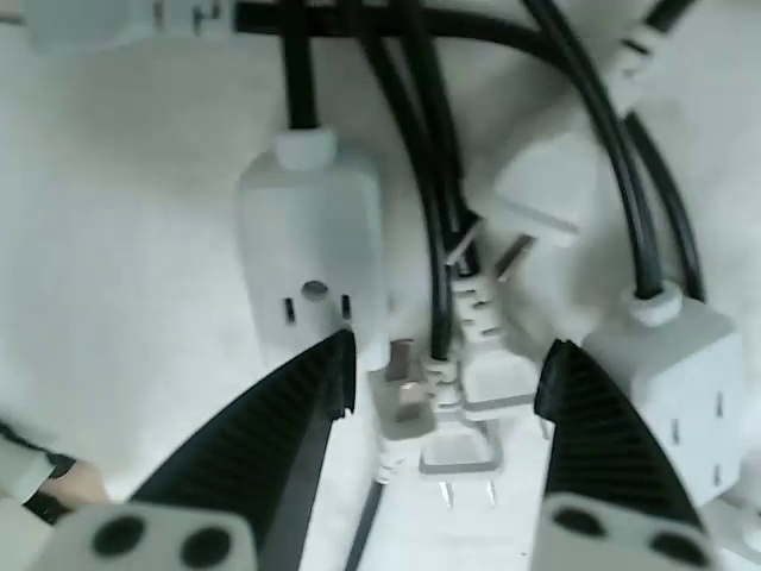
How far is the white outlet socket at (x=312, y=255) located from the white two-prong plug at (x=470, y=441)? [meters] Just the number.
0.069
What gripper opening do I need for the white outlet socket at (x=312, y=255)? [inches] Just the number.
1.2
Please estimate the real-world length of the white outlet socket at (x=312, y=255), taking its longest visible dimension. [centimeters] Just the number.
4.6
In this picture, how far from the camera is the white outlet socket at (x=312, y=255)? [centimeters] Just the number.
10.8
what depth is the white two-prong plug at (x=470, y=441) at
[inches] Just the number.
5.6
